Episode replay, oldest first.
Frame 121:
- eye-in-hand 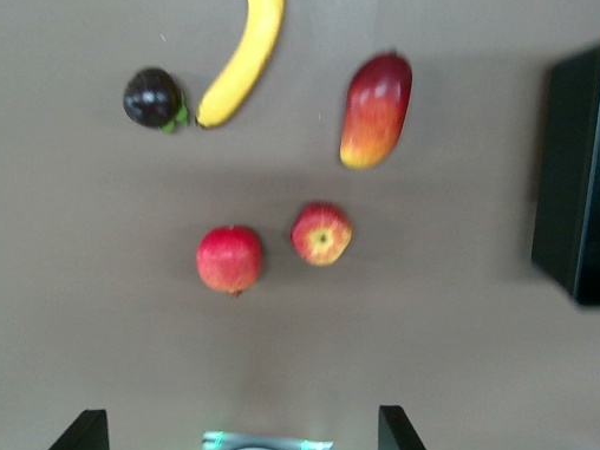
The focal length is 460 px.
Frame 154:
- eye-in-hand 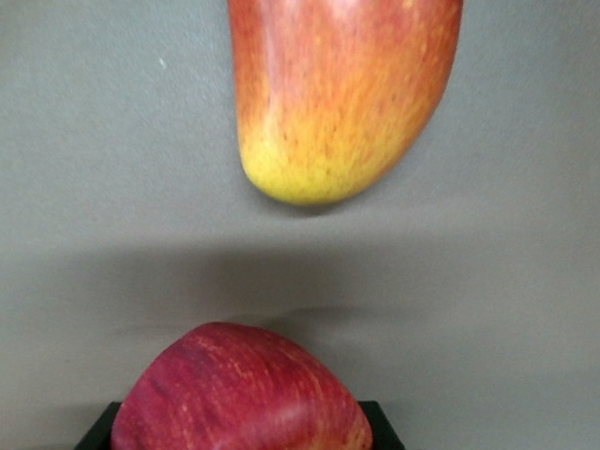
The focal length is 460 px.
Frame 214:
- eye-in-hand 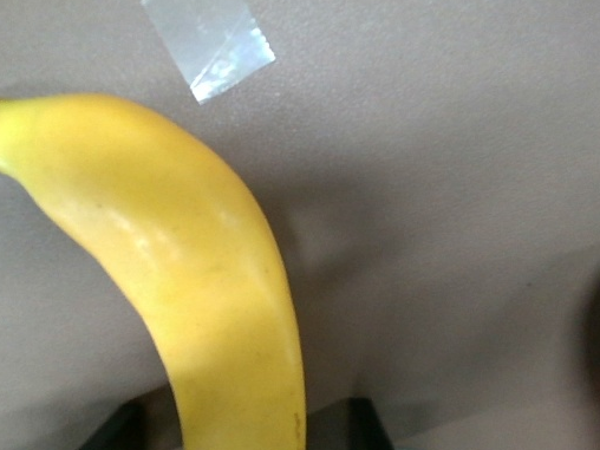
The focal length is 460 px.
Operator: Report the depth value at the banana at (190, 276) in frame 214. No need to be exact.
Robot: Looks like 0.10 metres.
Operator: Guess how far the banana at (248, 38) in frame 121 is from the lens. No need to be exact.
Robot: Depth: 0.47 metres.
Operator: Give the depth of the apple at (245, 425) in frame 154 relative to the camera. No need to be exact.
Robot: About 0.11 metres.
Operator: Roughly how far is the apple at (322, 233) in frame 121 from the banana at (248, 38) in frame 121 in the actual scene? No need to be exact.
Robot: They're about 0.22 metres apart.
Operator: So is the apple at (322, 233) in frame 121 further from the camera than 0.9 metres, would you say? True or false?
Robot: False
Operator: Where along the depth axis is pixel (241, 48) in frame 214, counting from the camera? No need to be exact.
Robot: Estimated at 0.12 metres.
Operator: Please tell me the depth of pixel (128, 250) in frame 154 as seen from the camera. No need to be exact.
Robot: The depth is 0.16 metres.
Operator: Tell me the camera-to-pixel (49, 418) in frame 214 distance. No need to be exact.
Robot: Estimated at 0.14 metres.
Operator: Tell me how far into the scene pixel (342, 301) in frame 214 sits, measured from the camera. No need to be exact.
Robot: Depth: 0.14 metres.
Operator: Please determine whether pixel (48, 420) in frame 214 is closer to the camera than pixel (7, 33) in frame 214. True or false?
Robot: False
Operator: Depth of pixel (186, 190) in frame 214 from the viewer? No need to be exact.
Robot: Estimated at 0.10 metres.
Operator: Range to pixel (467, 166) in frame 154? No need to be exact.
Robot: Close to 0.16 metres.
